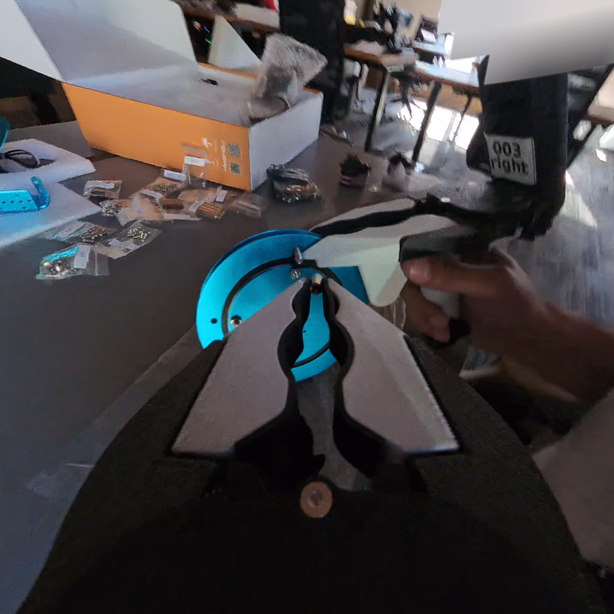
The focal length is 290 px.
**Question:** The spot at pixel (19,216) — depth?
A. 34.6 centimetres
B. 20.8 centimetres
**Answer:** A

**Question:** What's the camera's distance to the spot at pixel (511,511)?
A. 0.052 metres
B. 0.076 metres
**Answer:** A

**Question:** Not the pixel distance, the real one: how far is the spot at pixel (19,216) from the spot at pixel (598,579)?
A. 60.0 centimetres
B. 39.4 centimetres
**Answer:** A

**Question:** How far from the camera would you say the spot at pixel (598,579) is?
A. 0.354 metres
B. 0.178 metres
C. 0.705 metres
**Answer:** B

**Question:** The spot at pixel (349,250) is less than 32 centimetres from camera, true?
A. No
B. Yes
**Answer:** B

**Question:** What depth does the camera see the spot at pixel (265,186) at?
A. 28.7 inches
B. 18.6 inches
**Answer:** B

